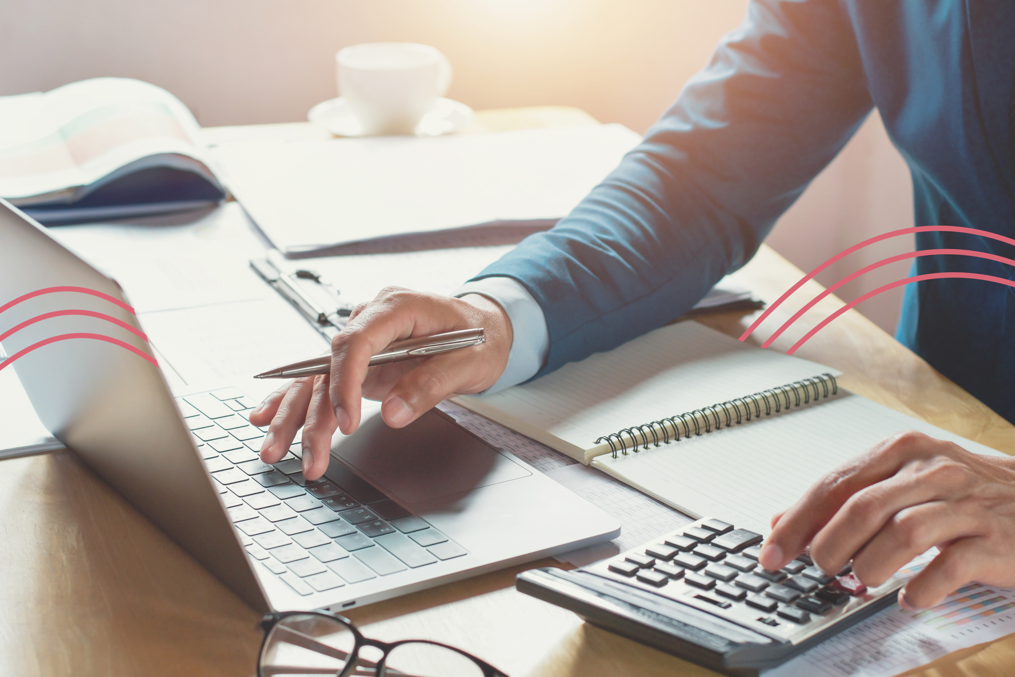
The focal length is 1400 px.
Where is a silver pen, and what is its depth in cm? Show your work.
Pixel: (388, 354)
Edge pixels: (256, 376), (485, 335)
Size in pixels = √((485 − 256)² + (376 − 335)²) = 233 px
True size ≈ 13.8 cm
Distance from the camera = focal length × true size / size in pixels = 1400 × 13.8 / 233 = 82.9 cm
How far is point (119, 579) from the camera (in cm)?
70.4
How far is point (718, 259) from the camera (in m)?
1.068
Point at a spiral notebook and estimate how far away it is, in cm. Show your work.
Pixel: (704, 419)
Edge pixels: (456, 398), (996, 451)
Size in pixels = √((996 − 456)² + (451 − 398)²) = 543 px
True size ≈ 33.5 cm
Distance from the camera = focal length × true size / size in pixels = 1400 × 33.5 / 543 = 86.4 cm
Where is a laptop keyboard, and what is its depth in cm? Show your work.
Pixel: (304, 508)
Edge pixels: (177, 402), (416, 567)
Size in pixels = √((416 − 177)² + (567 − 402)²) = 290 px
True size ≈ 15.2 cm
Distance from the camera = focal length × true size / size in pixels = 1400 × 15.2 / 290 = 73.4 cm
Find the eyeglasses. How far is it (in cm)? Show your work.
Pixel: (346, 646)
Edge pixels: (263, 641), (506, 676)
Size in pixels = √((506 − 263)² + (676 − 641)²) = 246 px
True size ≈ 11.2 cm
Distance from the camera = focal length × true size / size in pixels = 1400 × 11.2 / 246 = 63.7 cm
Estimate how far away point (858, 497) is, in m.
0.685
